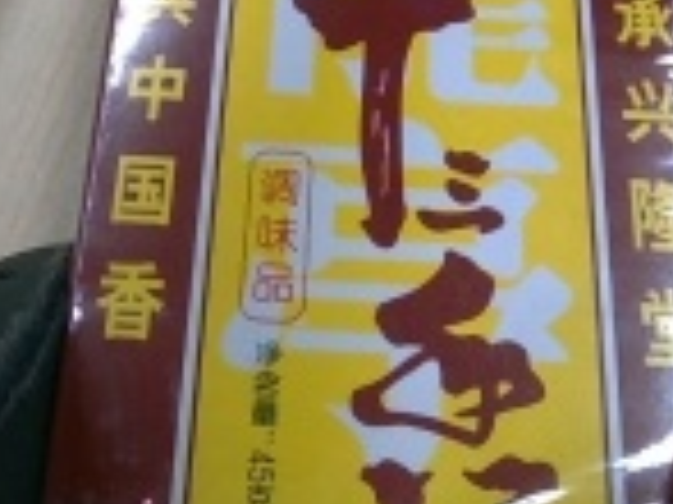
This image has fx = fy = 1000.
Point [20, 414] and the box at [396, 139] sit about 37 mm from each other.
Comparing the box at [396, 139] with point [80, 75], the nearer to the camera is the box at [396, 139].
Point [592, 16] is at a depth of 88 mm.
How much farther point [43, 103] is than point [20, 414] from the camera: 51 mm.
